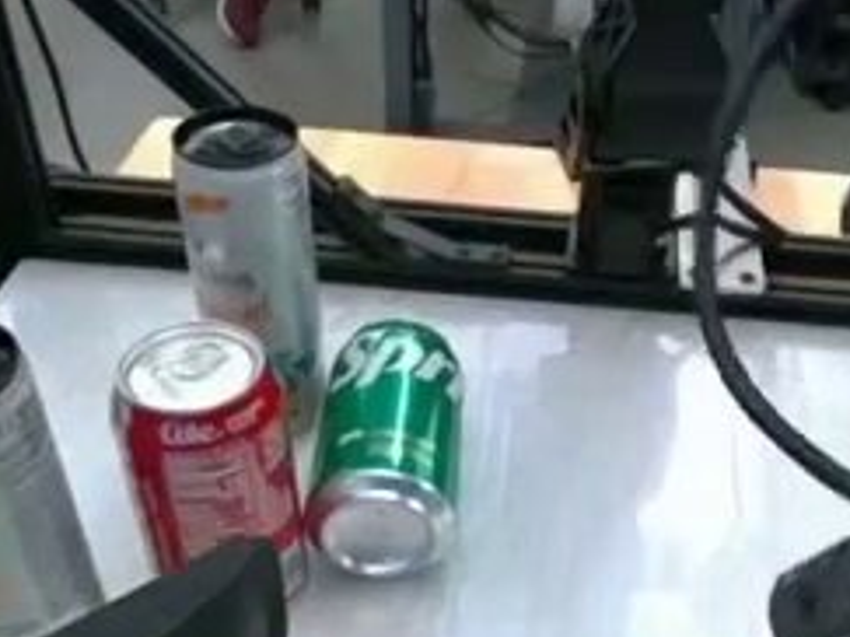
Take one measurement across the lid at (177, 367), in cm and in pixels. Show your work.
Real size ≈ 5.4 cm
Endpoints: (120, 367), (264, 367)
Size in pixels = 264 - 120 = 144 px
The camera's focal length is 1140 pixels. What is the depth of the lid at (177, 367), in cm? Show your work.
Depth = focal length · real size / size in pixels = 1140 · 5.4 / 144 = 42.8 cm
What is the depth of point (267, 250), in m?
0.52
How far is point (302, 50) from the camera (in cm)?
281.9
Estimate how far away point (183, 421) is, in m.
0.42
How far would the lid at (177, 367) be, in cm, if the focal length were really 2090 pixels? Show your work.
Depth = focal length · real size / size in pixels = 2090 · 5.4 / 144 = 78.4 cm
